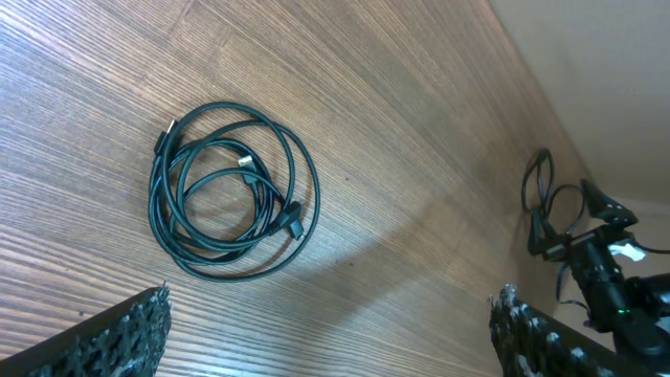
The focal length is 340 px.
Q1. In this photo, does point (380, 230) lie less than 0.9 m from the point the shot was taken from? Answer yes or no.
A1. Yes

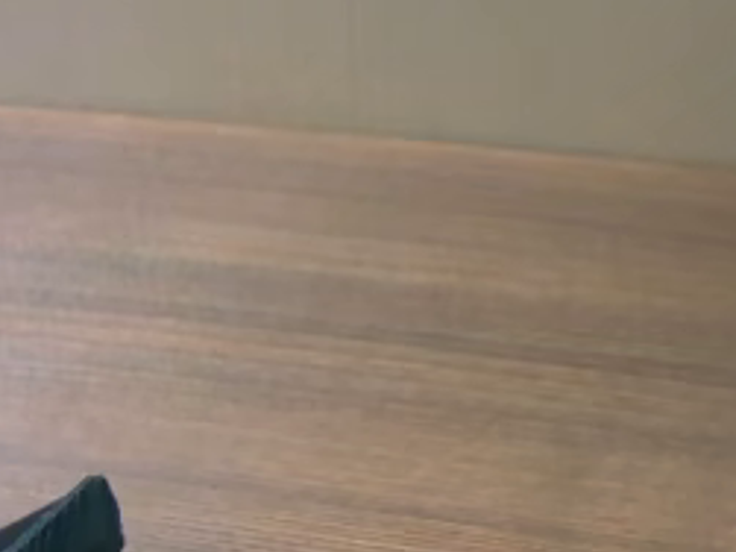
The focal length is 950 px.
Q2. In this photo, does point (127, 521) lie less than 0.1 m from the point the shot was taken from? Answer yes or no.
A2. No

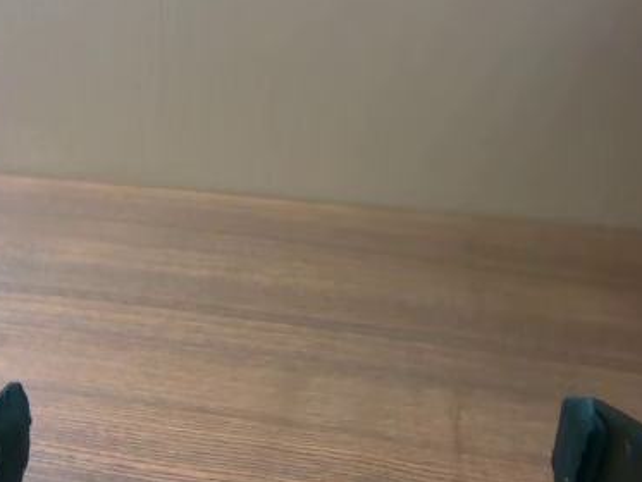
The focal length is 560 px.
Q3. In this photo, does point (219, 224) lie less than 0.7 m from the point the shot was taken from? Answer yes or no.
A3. Yes

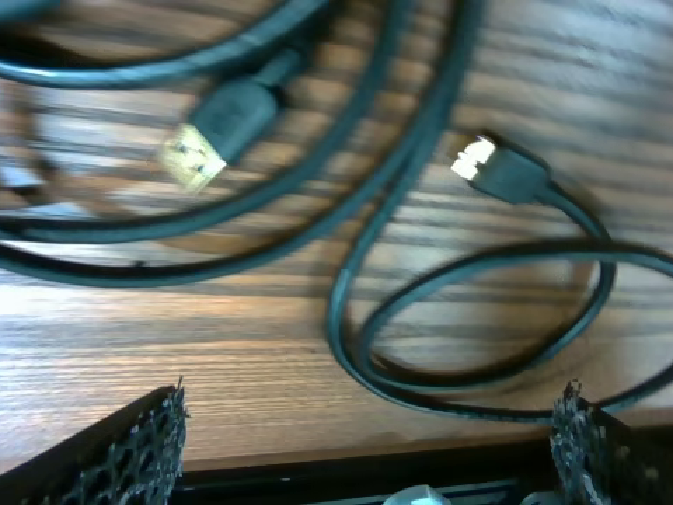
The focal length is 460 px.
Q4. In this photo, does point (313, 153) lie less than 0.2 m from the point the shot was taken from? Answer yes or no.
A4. Yes

